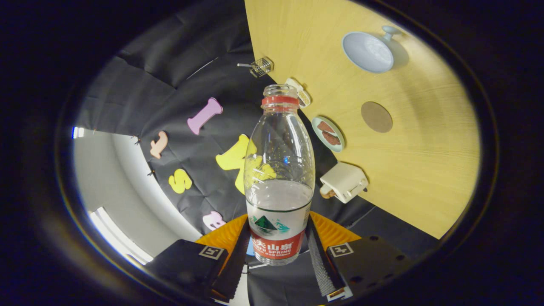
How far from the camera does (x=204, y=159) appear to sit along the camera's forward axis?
90.8 centimetres

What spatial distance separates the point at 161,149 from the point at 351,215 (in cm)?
167.1

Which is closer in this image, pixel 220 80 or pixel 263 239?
pixel 263 239

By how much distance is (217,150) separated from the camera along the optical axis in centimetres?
88.5

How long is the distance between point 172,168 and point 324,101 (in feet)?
3.962

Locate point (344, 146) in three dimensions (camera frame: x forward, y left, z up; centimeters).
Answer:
(52.5, -30.0, 3.2)

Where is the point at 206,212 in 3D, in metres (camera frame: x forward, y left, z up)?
(0.952, 0.538, -0.552)

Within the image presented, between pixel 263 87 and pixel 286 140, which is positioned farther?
pixel 263 87

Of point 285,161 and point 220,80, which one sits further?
point 220,80

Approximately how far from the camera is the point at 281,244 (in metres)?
0.097

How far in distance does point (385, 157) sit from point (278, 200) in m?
0.424

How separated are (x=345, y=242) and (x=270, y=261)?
0.277 feet

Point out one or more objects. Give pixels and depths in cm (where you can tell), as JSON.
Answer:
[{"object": "pale blue cup", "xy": [368, 52]}, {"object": "round brown coaster", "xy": [376, 117], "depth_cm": 27.8}, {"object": "wooden table", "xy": [425, 170]}, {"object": "uncapped bottle", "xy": [279, 178], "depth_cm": 9.5}]

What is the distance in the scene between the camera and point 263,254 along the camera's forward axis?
10.4 centimetres

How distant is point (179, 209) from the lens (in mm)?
1004

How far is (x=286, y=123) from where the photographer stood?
0.098m

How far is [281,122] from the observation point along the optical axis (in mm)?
98

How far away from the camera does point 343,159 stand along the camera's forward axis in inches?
25.44
